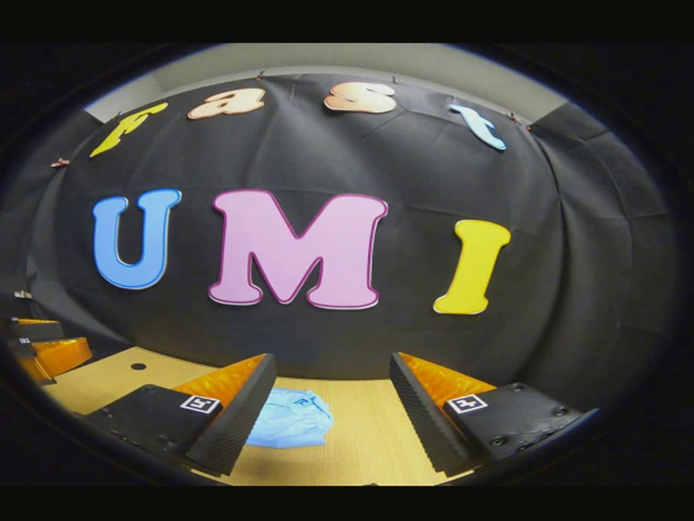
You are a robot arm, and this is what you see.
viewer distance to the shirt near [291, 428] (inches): 11.5
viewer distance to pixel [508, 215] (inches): 14.7
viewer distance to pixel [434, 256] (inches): 15.3
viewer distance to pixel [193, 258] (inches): 13.8
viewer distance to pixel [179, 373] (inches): 14.6
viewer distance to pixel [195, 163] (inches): 11.4
